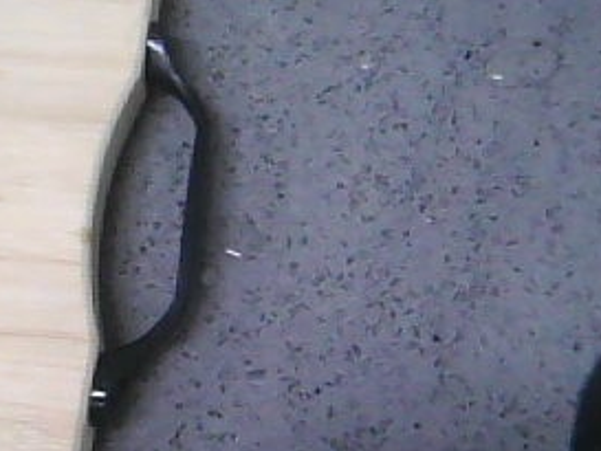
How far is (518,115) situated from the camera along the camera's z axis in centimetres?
30.8

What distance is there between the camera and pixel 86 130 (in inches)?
11.20

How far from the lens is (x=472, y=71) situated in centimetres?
31.4

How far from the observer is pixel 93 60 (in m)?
0.293

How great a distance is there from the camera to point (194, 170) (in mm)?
289

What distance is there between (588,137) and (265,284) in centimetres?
10.0

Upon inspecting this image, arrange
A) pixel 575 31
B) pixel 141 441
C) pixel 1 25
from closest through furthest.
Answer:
pixel 141 441
pixel 1 25
pixel 575 31

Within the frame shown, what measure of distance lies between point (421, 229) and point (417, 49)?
0.058 metres

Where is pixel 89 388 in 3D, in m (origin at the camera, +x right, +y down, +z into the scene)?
(-0.050, 0.039, 0.257)

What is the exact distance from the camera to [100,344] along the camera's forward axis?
0.876 ft

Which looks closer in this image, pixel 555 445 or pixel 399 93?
pixel 555 445

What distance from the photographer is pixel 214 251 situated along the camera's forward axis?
291 mm

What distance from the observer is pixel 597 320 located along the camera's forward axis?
11.21 inches

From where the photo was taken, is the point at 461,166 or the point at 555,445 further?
the point at 461,166

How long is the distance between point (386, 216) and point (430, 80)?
0.149 ft

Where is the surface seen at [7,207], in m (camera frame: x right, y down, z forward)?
(-0.076, -0.004, 0.276)

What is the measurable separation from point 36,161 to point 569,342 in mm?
145

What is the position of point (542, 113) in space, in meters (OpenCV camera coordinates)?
(0.068, -0.032, 0.309)

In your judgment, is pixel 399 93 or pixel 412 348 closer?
pixel 412 348

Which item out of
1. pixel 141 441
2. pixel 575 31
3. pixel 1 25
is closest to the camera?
pixel 141 441

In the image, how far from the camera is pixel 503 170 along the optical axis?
30.2cm

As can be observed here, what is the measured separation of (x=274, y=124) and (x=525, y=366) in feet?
0.310

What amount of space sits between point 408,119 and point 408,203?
26 mm
